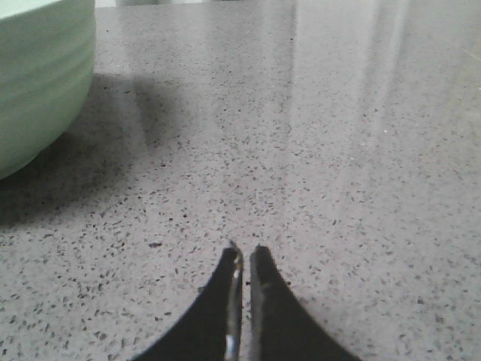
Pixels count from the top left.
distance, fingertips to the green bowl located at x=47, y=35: 13.7 cm
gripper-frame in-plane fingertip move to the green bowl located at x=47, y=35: left 8.7 cm / up 7.0 cm
